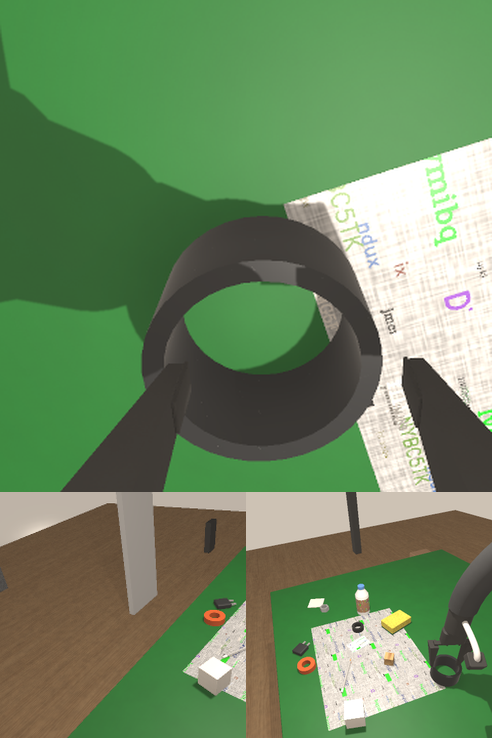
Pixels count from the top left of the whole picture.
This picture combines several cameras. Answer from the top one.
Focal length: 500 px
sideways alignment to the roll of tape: Left 1.0 centimeters
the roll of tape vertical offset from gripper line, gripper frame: Down 4.6 centimeters
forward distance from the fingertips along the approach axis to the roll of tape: 4.1 centimeters
